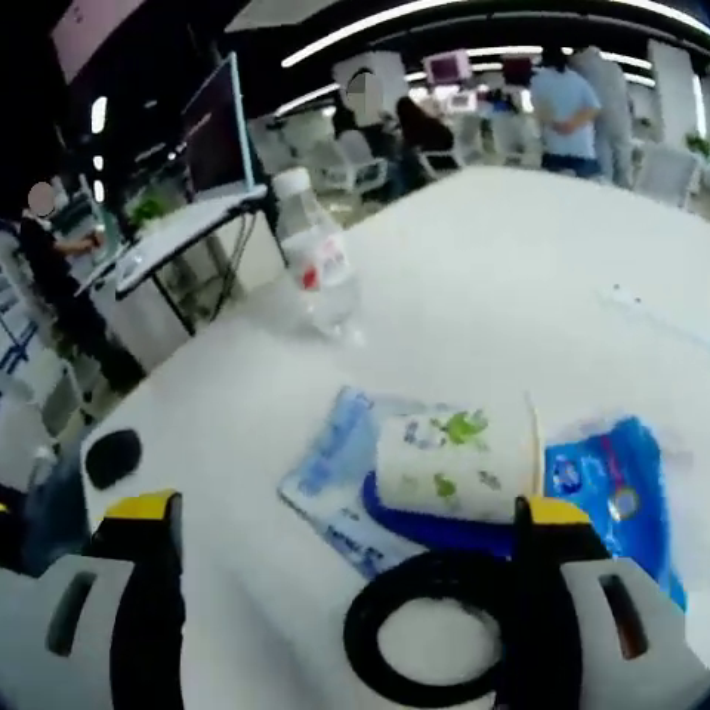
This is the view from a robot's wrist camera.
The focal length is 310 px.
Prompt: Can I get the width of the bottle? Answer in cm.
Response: About 5.2 cm across.

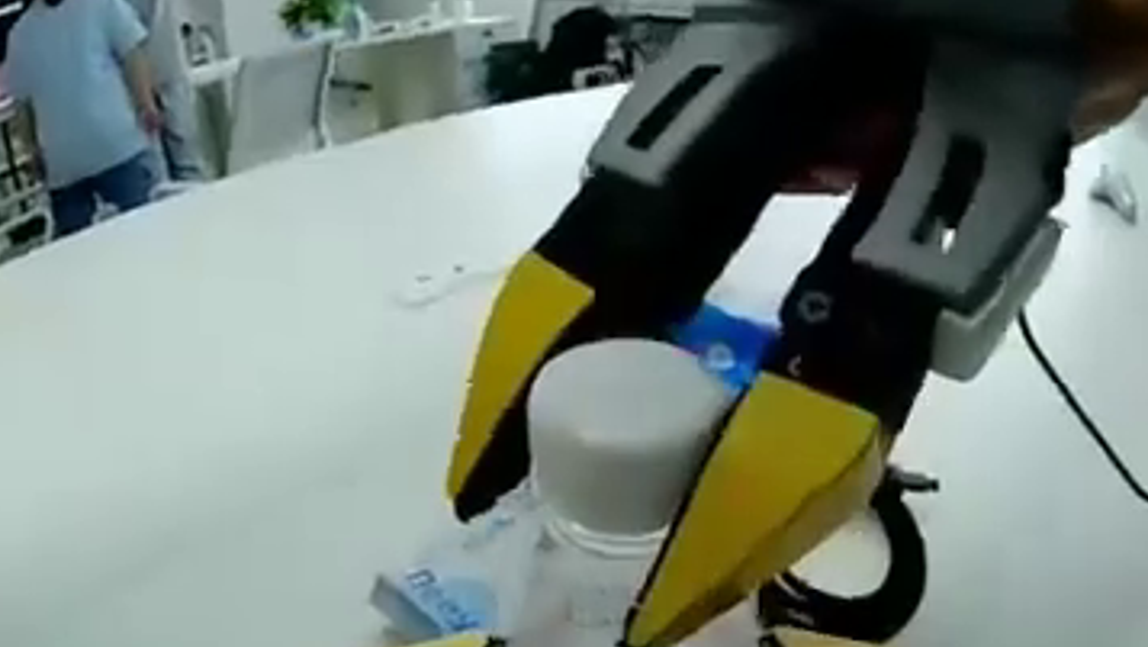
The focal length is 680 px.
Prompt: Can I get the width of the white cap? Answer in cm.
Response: About 2.8 cm across.

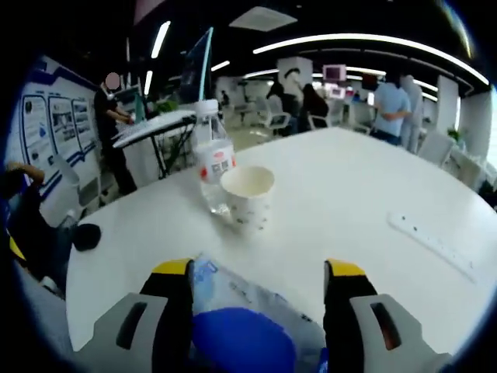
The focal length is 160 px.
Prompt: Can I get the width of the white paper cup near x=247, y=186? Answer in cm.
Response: About 5.3 cm across.

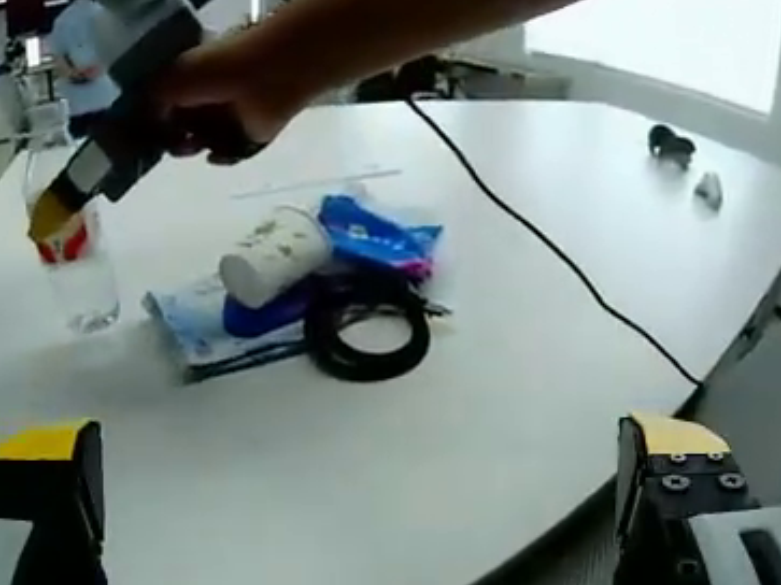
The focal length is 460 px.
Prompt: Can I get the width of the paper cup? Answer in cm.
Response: About 5.6 cm across.

